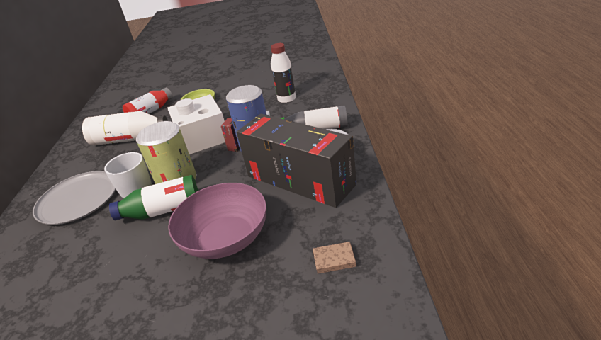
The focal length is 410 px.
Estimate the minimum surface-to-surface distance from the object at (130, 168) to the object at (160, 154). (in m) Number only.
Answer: 0.008
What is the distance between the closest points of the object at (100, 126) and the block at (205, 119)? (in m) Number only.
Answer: 0.016
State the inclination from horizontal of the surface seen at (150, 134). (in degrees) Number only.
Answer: 0
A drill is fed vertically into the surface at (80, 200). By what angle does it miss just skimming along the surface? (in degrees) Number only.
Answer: 90
